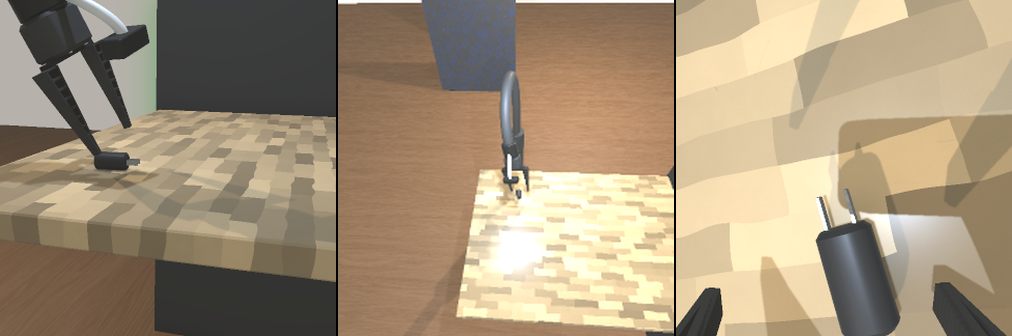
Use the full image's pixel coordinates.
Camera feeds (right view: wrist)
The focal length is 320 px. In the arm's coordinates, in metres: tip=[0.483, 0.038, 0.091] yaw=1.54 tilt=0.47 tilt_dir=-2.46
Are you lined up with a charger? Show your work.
Charger: pixel (856, 277)
Spot straight below the gripper: (837, 284)
Offset right in the image ≈ 0.008 m
Offset up in the image ≈ 0.004 m
Image right, in the arm's axes = (cos(yaw), sin(yaw)) = (cos(1.54), sin(1.54)) = (0.031, 1.000)
Image up, in the arm's axes = (-sin(yaw), cos(yaw)) = (-1.000, 0.031)
Move = offset right · image right + offset up · image up = 0.008 · (0.031, 1.000) + 0.004 · (-1.000, 0.031) = (-0.004, 0.008) m
Goal = tip + move = (0.483, 0.038) + (-0.004, 0.008) = (0.479, 0.046) m
Length of the move = √((-0.004)² + 0.008²) = 0.009 m
Lined up (within 0.02 m)? 0.009 < 0.02, so yes
